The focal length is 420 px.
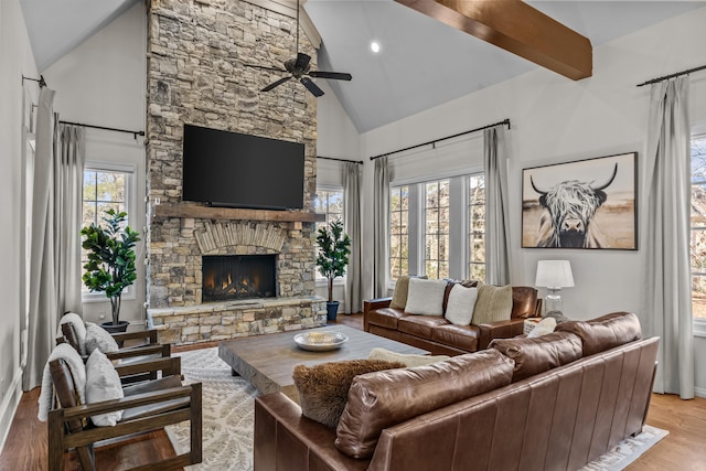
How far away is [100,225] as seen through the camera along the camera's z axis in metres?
5.67

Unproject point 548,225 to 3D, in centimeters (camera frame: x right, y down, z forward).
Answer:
(222, -11, 474)

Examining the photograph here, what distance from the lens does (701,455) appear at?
2.71 meters

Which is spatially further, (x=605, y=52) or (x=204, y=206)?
(x=204, y=206)

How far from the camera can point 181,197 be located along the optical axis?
18.6 ft

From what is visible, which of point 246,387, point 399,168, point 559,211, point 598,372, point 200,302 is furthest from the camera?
point 399,168

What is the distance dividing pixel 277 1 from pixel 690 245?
610cm

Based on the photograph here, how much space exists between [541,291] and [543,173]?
1381mm

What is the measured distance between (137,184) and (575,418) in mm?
5774

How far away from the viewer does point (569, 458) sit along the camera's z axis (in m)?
2.23

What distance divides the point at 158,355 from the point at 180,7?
4655mm

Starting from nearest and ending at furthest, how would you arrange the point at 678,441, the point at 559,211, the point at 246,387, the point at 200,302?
the point at 678,441 < the point at 246,387 < the point at 559,211 < the point at 200,302

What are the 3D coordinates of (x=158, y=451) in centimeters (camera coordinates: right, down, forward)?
(-126, 140, 271)

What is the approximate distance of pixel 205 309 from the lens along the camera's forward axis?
5516 millimetres

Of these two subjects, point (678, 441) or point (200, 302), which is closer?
point (678, 441)

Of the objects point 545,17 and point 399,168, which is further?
point 399,168

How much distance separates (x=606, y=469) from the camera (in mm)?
2496

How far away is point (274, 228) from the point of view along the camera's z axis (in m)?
6.42

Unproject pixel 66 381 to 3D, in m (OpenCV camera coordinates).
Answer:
(-1.42, 0.72, 2.08)

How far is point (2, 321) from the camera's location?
9.76ft

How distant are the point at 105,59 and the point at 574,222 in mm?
6227

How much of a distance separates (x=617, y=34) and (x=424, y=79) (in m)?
2.44

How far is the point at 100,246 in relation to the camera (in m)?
5.02
